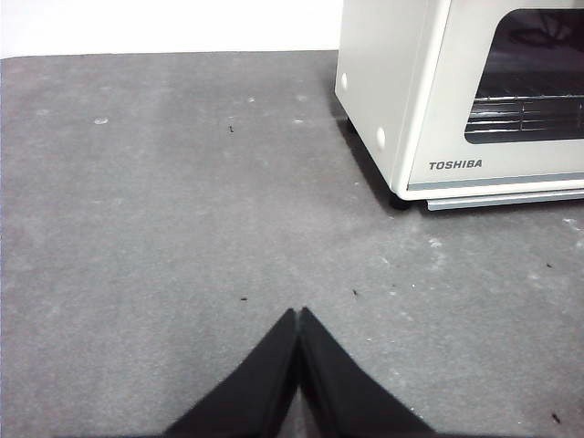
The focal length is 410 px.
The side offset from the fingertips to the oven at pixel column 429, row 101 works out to 8.3 cm to the right.
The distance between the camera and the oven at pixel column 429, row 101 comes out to 26.9 cm.
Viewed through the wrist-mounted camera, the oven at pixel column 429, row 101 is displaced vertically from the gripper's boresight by 4.8 cm up.
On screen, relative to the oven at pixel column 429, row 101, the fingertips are lower.
